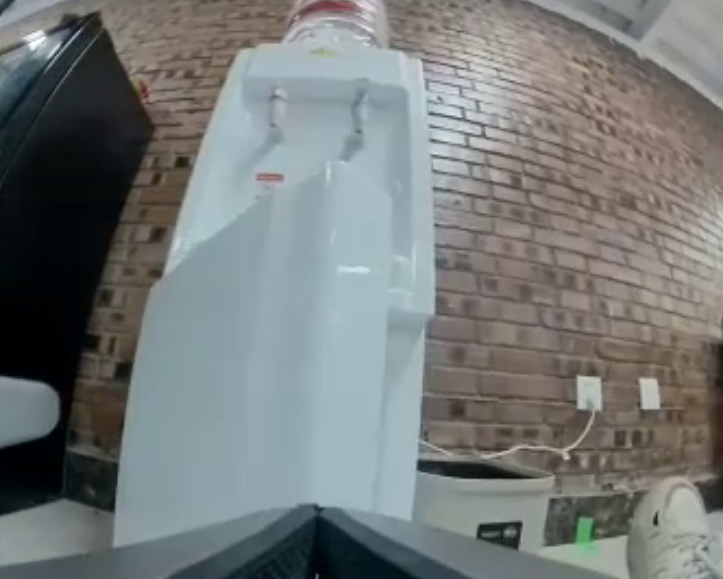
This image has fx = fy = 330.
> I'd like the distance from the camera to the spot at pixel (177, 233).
33.9cm.
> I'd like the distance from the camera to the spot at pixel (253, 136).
43.6cm.
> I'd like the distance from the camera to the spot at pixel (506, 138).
102.3cm.
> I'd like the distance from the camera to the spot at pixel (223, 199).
38.4cm.
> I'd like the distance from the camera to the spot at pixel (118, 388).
60.1cm.
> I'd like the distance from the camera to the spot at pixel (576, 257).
89.3cm.
